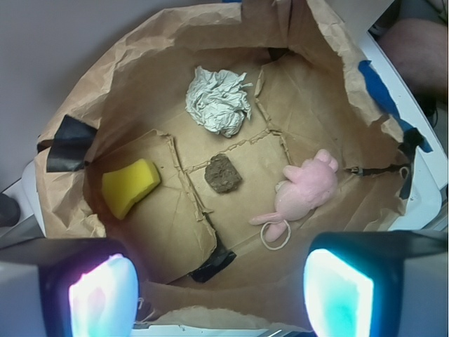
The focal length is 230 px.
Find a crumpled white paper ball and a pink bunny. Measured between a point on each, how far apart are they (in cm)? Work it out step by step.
Crumpled white paper ball: pixel (219, 100), depth: about 21.5 cm
Pink bunny: pixel (306, 188), depth: about 20.4 cm
Gap across the image: about 11.2 cm
Depth gap = 21.5 - 20.4 = 1.1 cm
Straight-line distance = sqrt(gap across the image^2 + depth gap^2) = sqrt(11.2^2 + 1.1^2) = 11.3 cm
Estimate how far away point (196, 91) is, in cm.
23.4
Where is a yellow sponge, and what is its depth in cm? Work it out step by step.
Location: (129, 187)
Edge pixels: (106, 203), (150, 161)
Size in the image = sqrt((150 - 106)^2 + (203 - 161)^2) = 61 px
True size: about 6.0 cm
Distance = focal length * true size / size in the image = 230 * 6.0 / 61 = 22.6 cm
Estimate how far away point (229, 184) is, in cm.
21.9
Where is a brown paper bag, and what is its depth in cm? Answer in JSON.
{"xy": [140, 78], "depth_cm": 21.3}
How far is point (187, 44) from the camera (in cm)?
20.5
